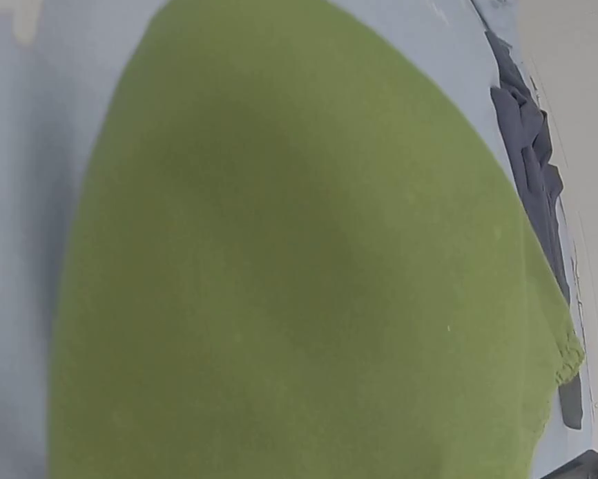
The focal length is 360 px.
is point 580,278 more distant from the lens than point 76,139
Write 1 for yes and 0 for no. 1
Give me the range from the camera to point 574,127. 87.0 cm.
Which of point 479,59 and point 81,111 is the camera farther from? Point 479,59.
4.3 cm: is point 103,78 farther than that from the camera? Write 1 for yes and 0 for no. 1
Please compute the straight-line distance between point 574,127 and point 580,278. 45.5 cm.
Is point 567,443 out past 20 cm from the camera? Write 1 for yes and 0 for no. 1
Point 81,111 from point 479,59, distance? 53.0 cm.
Determine the distance from point 567,443 to point 76,139. 62.5 cm.
